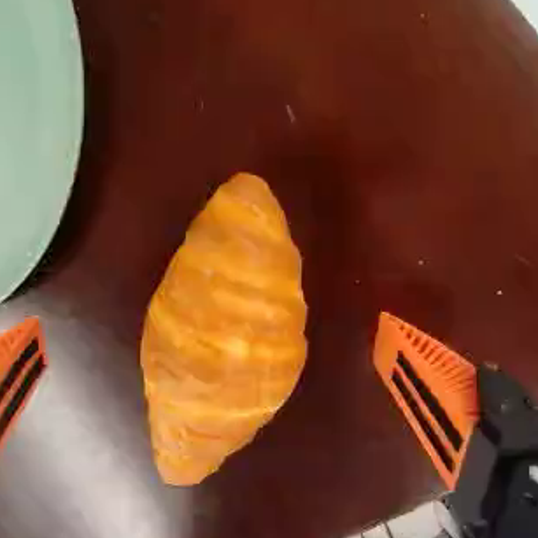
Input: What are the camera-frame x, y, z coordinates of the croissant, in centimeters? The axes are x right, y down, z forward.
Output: 0.7, 3.0, 15.4
